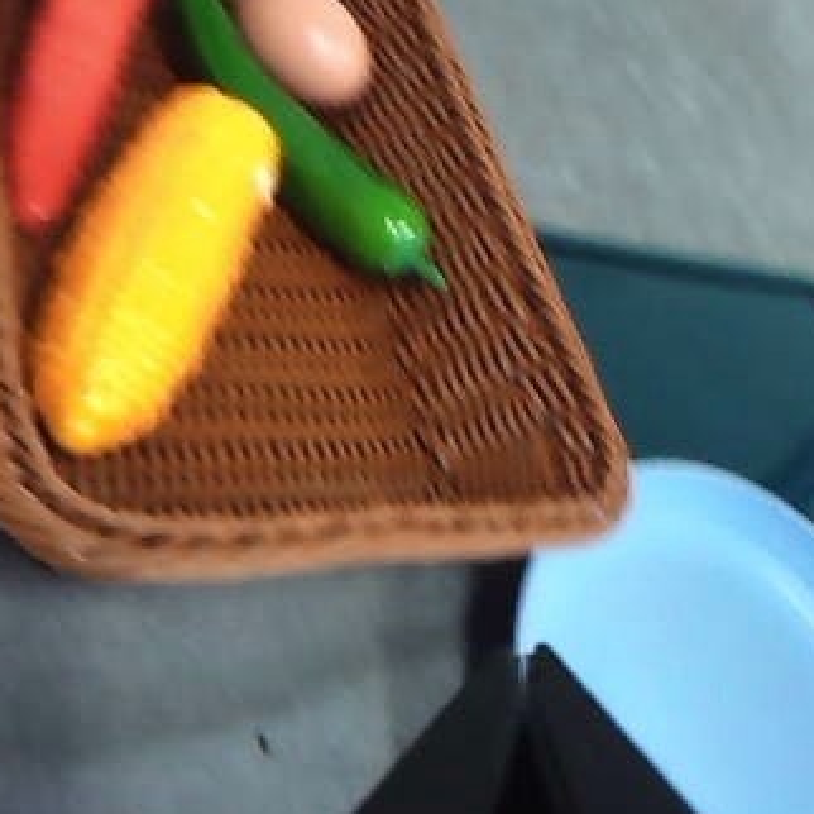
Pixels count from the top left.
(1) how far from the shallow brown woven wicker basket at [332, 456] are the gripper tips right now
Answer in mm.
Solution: approximately 257 millimeters
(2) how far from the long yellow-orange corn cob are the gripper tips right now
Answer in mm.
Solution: approximately 234 millimeters
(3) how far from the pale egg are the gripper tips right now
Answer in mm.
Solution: approximately 367 millimeters
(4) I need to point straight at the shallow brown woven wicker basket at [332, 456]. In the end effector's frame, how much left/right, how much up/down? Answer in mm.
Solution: left 63 millimeters and down 76 millimeters
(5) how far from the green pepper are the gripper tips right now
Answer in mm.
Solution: approximately 318 millimeters
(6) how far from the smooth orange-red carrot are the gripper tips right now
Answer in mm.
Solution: approximately 321 millimeters
